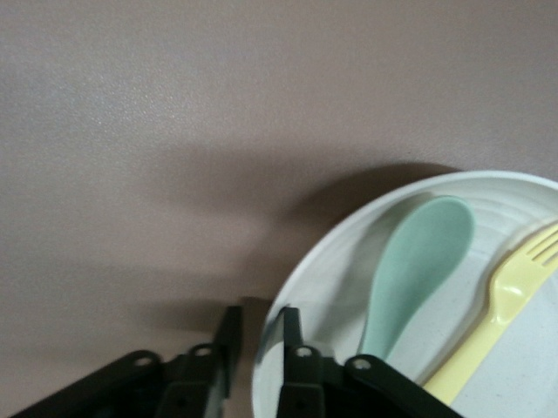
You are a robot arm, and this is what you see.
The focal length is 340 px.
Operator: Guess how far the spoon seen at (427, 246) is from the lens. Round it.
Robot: 15 centimeters
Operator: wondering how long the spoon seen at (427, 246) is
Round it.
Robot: 7 centimeters
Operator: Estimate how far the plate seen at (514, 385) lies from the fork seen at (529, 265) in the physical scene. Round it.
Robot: 8 centimeters
